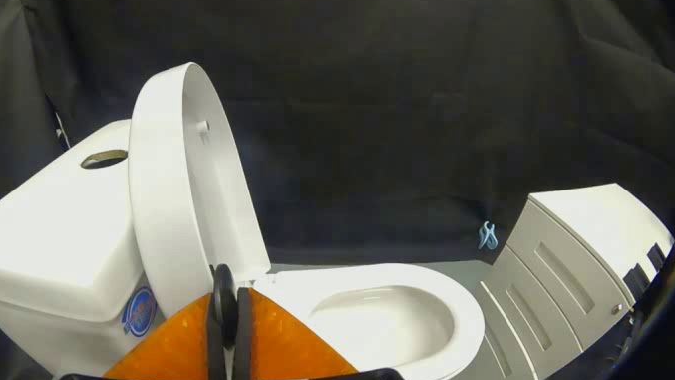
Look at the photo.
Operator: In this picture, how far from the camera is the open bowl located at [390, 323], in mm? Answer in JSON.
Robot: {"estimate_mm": 671}
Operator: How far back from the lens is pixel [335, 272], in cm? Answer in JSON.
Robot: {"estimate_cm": 69.1}
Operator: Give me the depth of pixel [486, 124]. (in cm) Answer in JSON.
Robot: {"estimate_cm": 119.0}
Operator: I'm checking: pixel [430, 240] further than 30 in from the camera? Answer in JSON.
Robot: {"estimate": true}
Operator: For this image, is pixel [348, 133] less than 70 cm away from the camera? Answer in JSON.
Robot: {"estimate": false}
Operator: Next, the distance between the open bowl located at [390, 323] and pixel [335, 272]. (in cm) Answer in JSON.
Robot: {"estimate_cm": 18.9}
